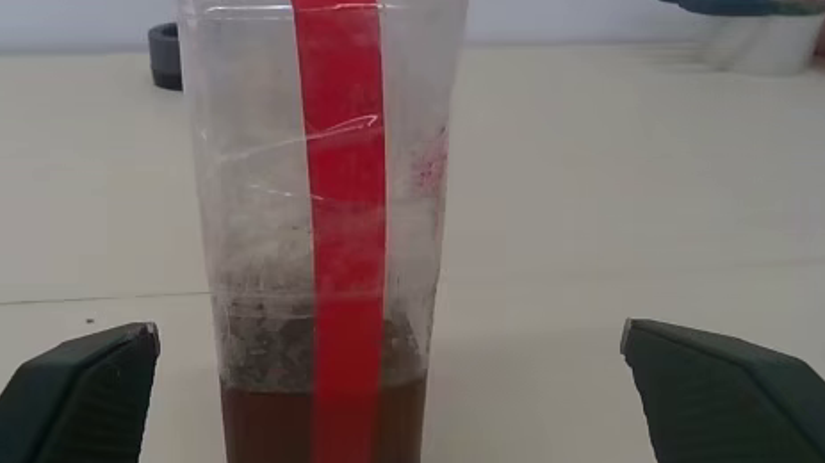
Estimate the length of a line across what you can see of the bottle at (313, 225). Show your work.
True size ≈ 4.5 cm
Edge pixels: (202, 225), (442, 225)
Apparent size = 442 − 202 = 240 px
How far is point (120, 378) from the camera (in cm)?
8.6
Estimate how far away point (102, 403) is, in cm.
7.9
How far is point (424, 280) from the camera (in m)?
0.14
